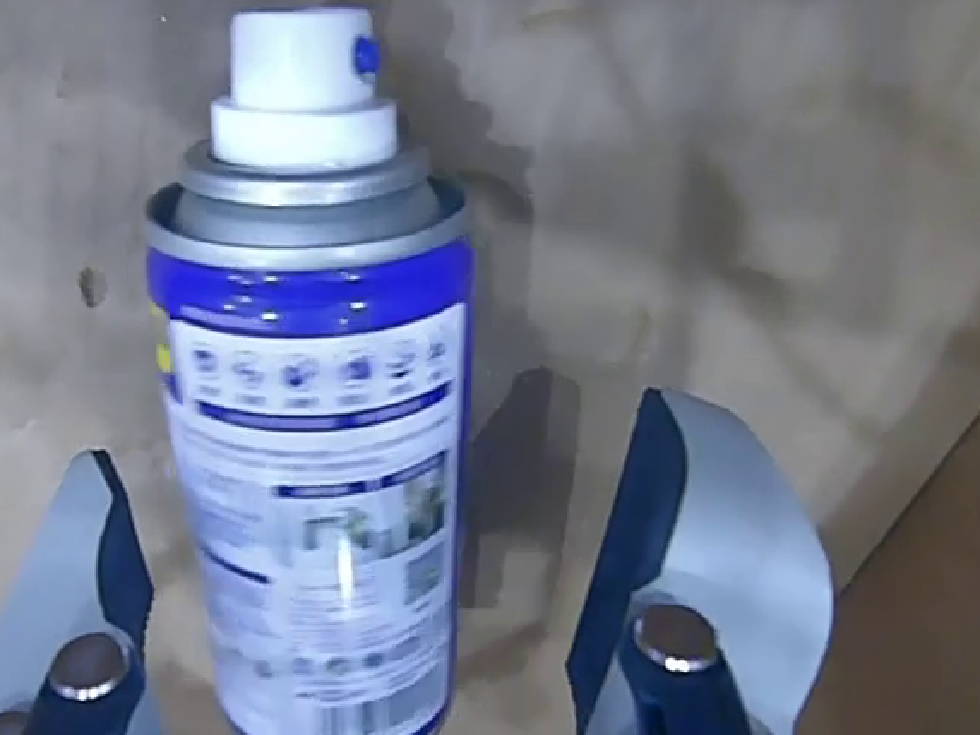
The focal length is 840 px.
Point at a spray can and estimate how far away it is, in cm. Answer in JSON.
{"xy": [312, 264], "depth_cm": 9.3}
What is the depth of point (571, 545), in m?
0.167
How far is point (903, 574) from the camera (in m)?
0.151
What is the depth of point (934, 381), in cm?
14.2
